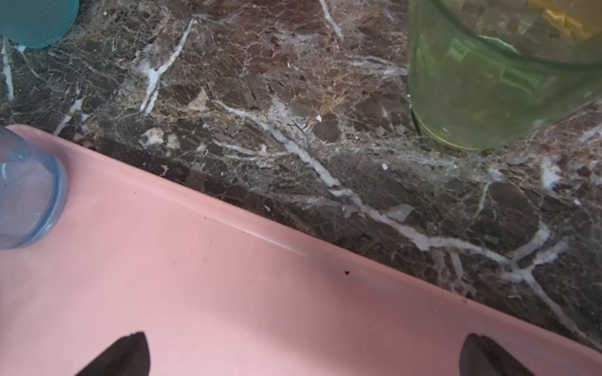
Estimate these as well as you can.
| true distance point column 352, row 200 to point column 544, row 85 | 102 mm |
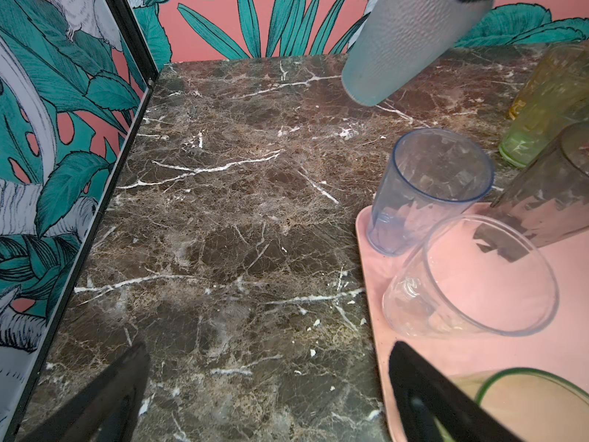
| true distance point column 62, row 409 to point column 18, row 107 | 416 mm |
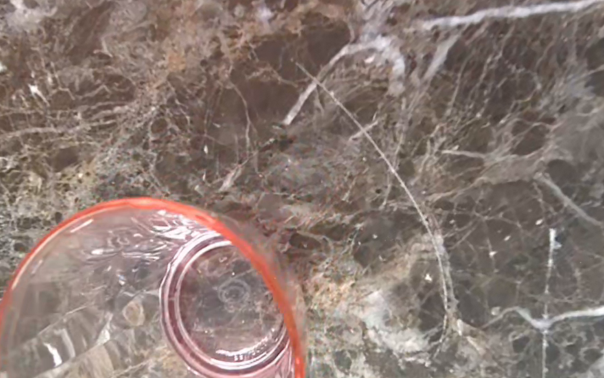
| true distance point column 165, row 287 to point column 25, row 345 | 82 mm |
